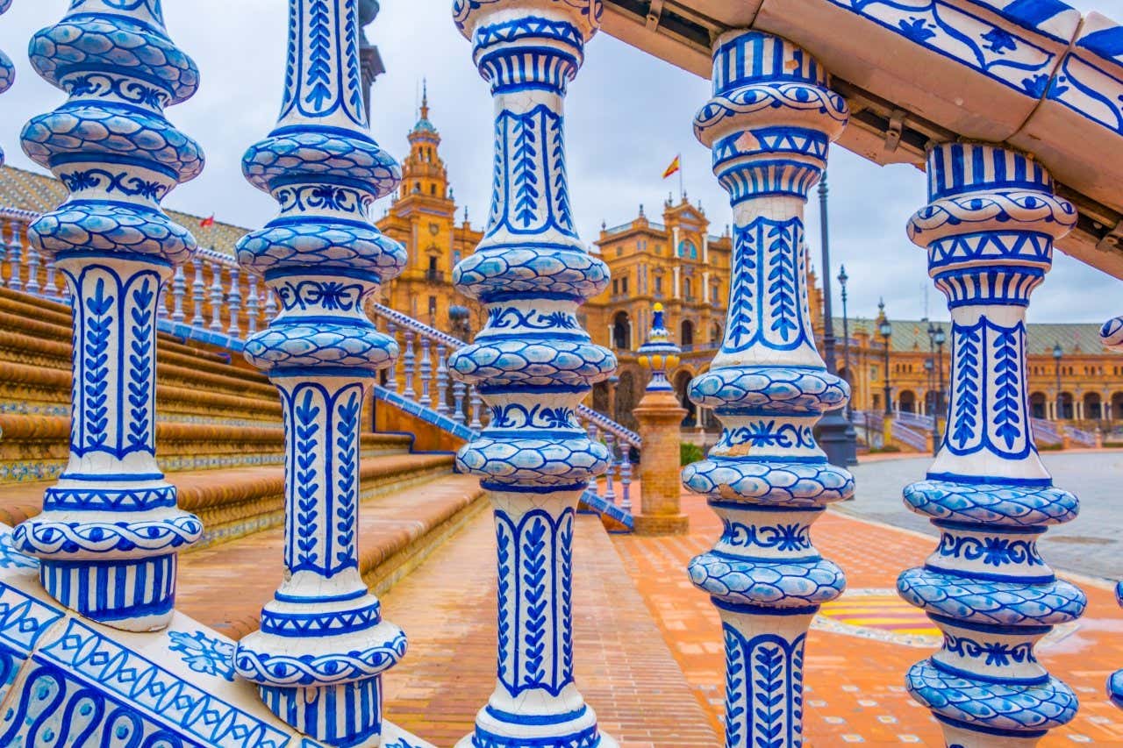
For this image, determine the depth of the railing post at pixel column 767, row 379.
(1) 26.4 cm
(2) 42.2 cm
(3) 108.4 cm
(4) 67.7 cm
4

Depth of the blue and white ceramic baluster at pixel column 991, row 457 from the viewer?
(1) 330.9 cm
(2) 69.6 cm
(3) 151.7 cm
2

Give me the range from the camera to the spot at column 960, row 229.
(1) 141.2 cm
(2) 70.2 cm
(3) 99.6 cm
2

depth from camera for the spot at column 783, row 286
(1) 11.3 cm
(2) 70.1 cm
(3) 20.8 cm
(4) 38.1 cm
2

the camera and the spot at column 964, row 50 more than 200 cm apart?
(1) Yes
(2) No
2

